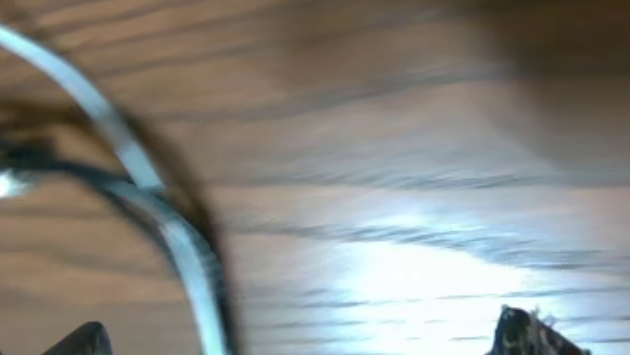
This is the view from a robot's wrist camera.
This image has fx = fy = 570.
Which is nearer in depth, the spot at pixel [436, 352] or the spot at pixel [86, 296]? Tell me briefly.
the spot at pixel [436, 352]

Distance, the spot at pixel [86, 296] to the spot at pixel [436, 352]? Answer in cm. Tell me briefly.
11.2 cm

What's the range from the camera to the spot at pixel [490, 25]? Answer in cm. Tell me briefly.
The spot at pixel [490, 25] sits about 12.3 cm away.

The spot at pixel [546, 58] is it farther from camera than the spot at pixel [226, 284]? Return a boolean.
false

Any idea how far the spot at pixel [546, 58] is from the spot at pixel [226, 284]? Answer in cm. Tell me briefly.
approx 10.3 cm

What depth would a depth sensor at the camera report for the spot at pixel [387, 294]? Answer in cm. Tell me briefly.
It's 15.1 cm away.

The spot at pixel [490, 37]: more than 9 cm from the lens or not? Return a boolean.
true

